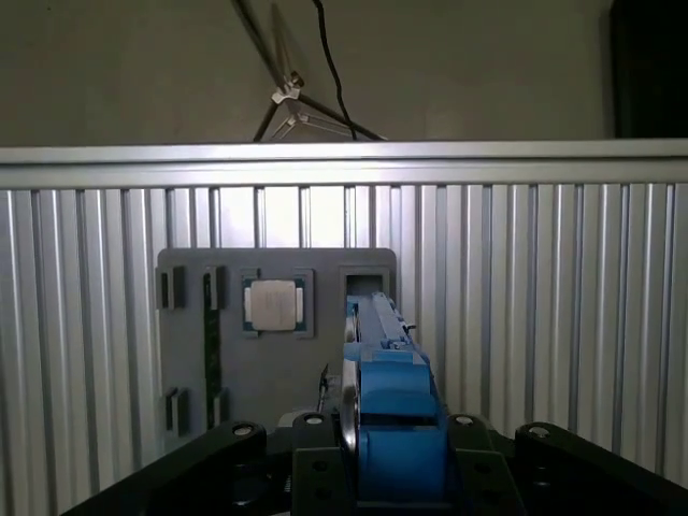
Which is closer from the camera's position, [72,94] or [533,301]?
[533,301]

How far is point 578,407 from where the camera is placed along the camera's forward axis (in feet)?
1.234

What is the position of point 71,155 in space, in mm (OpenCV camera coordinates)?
(-237, -95, 368)

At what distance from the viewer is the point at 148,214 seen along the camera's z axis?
14.67 inches

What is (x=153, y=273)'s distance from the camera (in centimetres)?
37.6

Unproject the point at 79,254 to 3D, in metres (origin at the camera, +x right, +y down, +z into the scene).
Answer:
(-0.235, -0.009, 0.376)

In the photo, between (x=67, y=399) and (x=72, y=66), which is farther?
(x=72, y=66)

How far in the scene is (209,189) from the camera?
0.371 m

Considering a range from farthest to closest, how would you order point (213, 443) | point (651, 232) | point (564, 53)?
point (564, 53), point (651, 232), point (213, 443)

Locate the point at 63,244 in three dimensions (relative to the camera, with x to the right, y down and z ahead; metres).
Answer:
(-0.249, -0.017, 0.376)

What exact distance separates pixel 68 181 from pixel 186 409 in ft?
0.738

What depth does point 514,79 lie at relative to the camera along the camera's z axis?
112.7cm

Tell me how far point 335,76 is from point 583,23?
67.8cm

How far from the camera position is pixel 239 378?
1.216 ft

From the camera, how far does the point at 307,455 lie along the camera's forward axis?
0.095 metres

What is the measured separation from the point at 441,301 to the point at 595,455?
0.907 ft

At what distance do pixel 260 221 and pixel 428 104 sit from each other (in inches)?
35.50

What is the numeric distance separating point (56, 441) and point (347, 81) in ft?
3.373

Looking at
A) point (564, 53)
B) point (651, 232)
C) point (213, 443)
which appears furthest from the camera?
point (564, 53)

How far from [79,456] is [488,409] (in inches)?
14.64

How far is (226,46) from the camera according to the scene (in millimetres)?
1147

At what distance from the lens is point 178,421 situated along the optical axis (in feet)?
1.162

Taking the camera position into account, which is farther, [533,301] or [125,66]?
[125,66]
